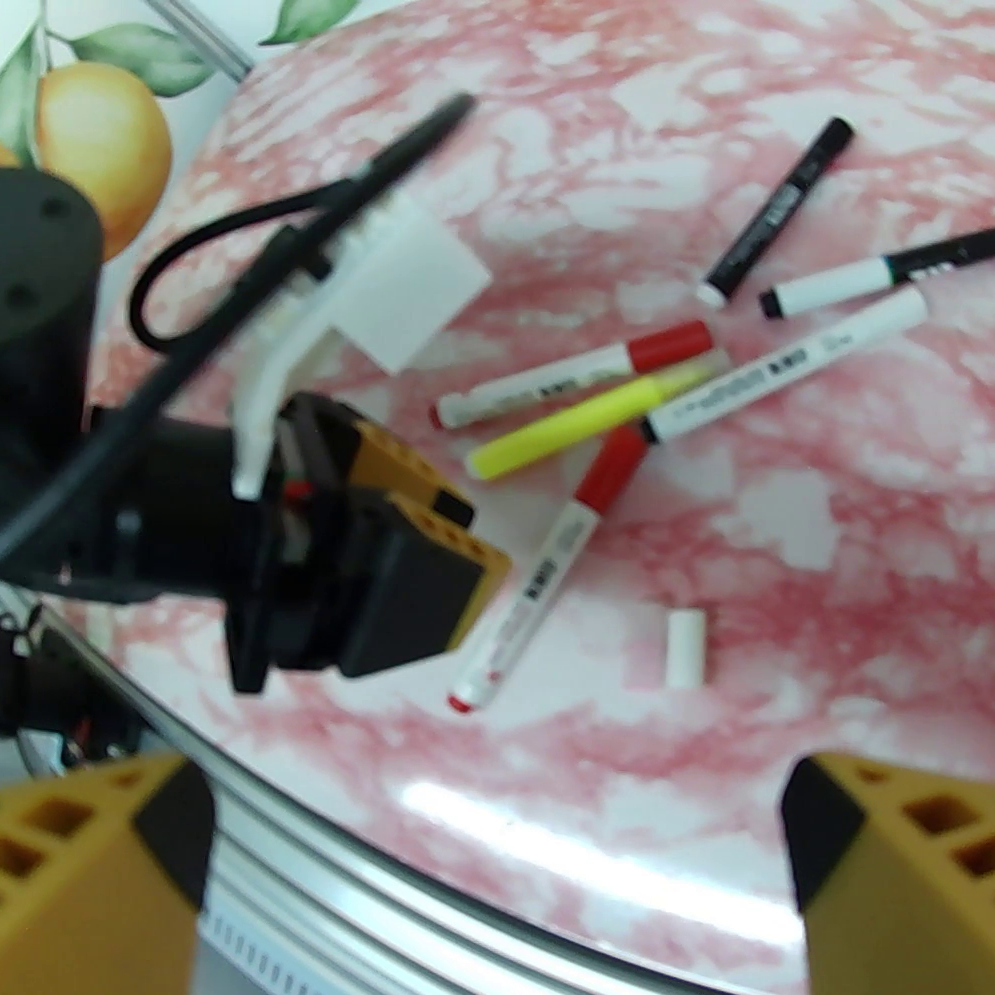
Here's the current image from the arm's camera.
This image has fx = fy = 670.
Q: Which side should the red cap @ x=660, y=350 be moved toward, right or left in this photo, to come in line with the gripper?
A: left
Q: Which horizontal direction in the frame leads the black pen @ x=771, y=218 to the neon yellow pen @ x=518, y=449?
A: left
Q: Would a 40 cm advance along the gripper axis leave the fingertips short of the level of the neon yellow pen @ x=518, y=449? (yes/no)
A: No
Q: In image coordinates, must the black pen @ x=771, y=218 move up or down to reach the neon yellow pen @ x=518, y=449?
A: down
